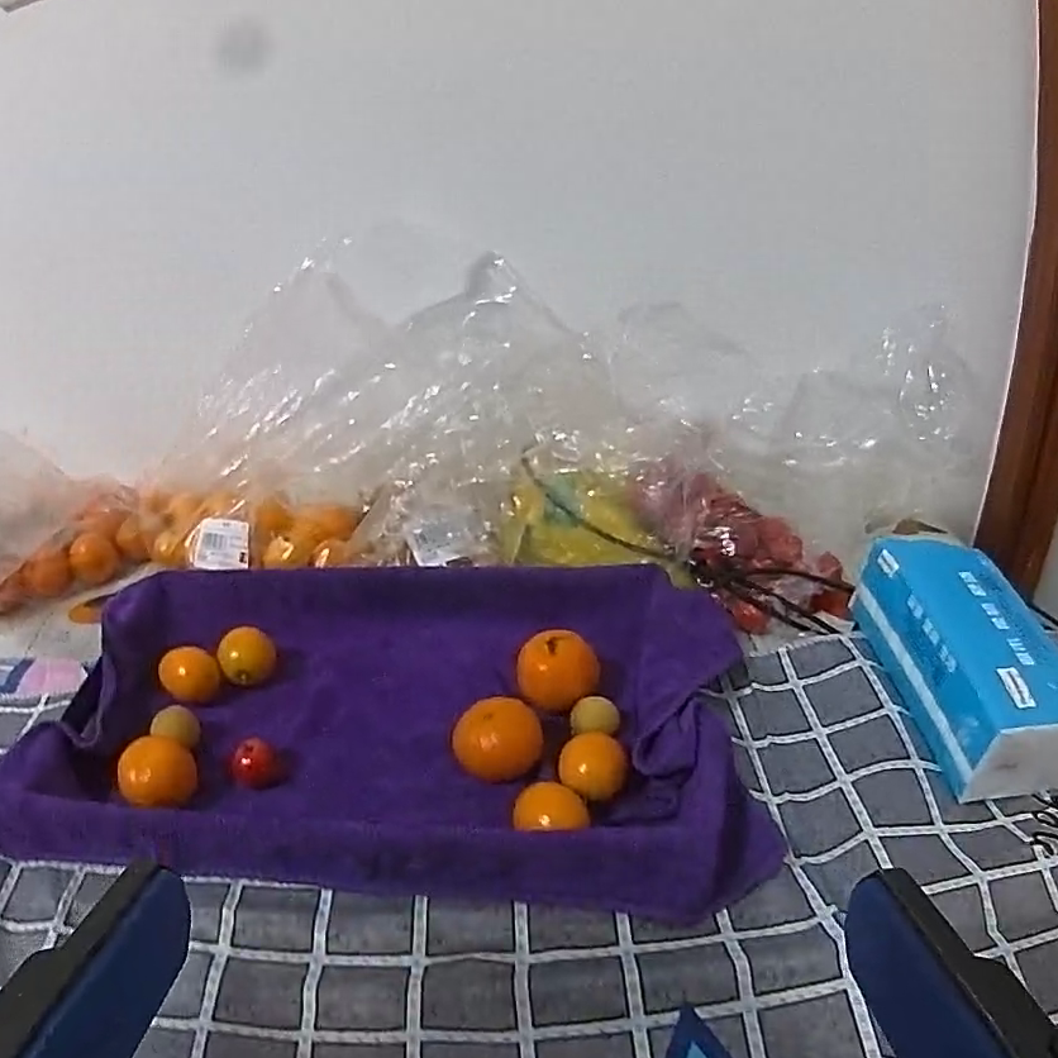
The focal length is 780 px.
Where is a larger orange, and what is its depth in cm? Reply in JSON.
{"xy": [500, 743], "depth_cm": 35.8}
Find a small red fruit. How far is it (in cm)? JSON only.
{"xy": [253, 766], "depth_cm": 36.1}
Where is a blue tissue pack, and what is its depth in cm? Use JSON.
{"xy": [999, 708], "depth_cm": 31.9}
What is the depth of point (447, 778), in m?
0.373
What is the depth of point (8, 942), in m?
0.286
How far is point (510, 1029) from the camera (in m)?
0.270
